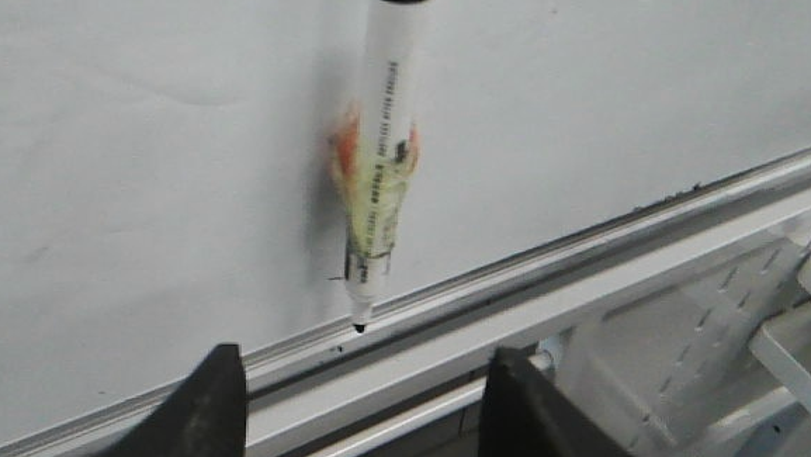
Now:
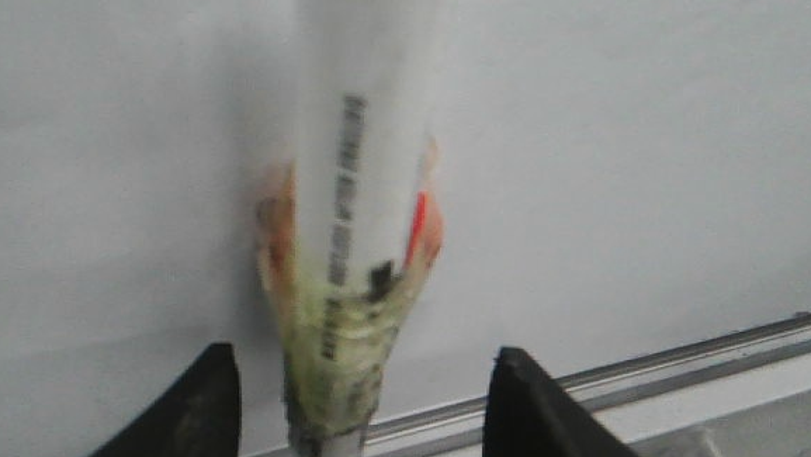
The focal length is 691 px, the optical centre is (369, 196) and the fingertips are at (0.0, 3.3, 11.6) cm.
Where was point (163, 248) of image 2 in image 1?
[280, 168]
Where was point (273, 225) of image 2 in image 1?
[340, 144]
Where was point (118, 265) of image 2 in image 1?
[257, 179]
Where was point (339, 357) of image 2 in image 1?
[380, 201]
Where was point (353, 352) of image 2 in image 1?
[387, 196]
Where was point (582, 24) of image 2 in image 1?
[476, 29]
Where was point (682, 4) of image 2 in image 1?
[521, 18]
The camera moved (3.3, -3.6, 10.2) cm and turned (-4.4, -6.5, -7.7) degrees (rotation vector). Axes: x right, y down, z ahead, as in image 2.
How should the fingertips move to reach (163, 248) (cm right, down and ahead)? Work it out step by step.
Match in image 1: (280, 168)
Lens distortion: small
Without the rotation = (280, 168) rotated by (4.4, 6.5, 7.7) degrees = (366, 109)
Shift in x = 366 − 163 = 203 px
Pixels from centre = 366 − 369 = -3 px
Depth = (focal length × move right − pixels from centre × move ahead) / shift = (691 × 3.3 − (-3) × 10.2) / 203 = (2280.3 − (-30.6)) / 203 = 2310.9 / 203 = 11.4 cm
Right of the camera = (x − centre x) × depth / focal length = (163 − 369) × 11.4 / 691 = -3.4 cm
Down from the camera = (y − centre y) × depth / focal length = (248 − 196) × 11.4 / 691 = 0.9 cm
Offset = (right, down, depth) − fingertips = (-3.4, 0.9, 11.4) − (0.0, 3.3, 11.6) = (-3.4, -2.4, -0.2) cm
Would the fingertips close on that exact spot? no
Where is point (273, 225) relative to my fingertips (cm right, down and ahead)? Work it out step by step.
Match in image 1: (340, 144)
Lens distortion: small
Without the rotation = (340, 144) rotated by (4.4, 6.5, 7.7) degrees = (429, 92)
Shift in x = 429 − 273 = 156 px
Pixels from centre = 429 − 369 = 60 px
Depth = (focal length × move right − pixels from centre × move ahead) / shift = (691 × 3.3 − 60 × 10.2) / 156 = (2280.3 − 612) / 156 = 1668.3 / 156 = 10.7 cm
Right of the camera = (x − centre x) × depth / focal length = (273 − 369) × 10.7 / 691 = -1.5 cm
Down from the camera = (y − centre y) × depth / focal length = (225 − 196) × 10.7 / 691 = 0.4 cm
Offset = (right, down, depth) − fingertips = (-1.5, 0.4, 10.7) − (0.0, 3.3, 11.6) = (-1.5, -2.9, -0.9) cm
Would the fingertips close on that exact spot? no
